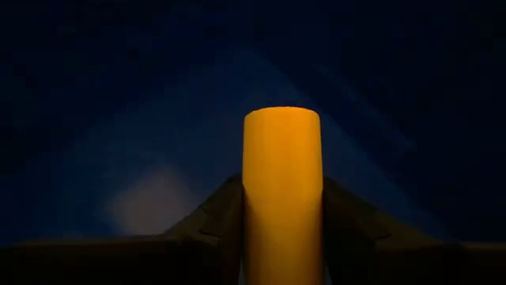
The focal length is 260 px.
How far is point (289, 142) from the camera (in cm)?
9.3
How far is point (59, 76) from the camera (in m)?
0.241
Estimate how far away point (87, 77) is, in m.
0.264
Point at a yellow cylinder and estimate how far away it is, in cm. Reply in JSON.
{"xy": [281, 154], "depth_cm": 9.1}
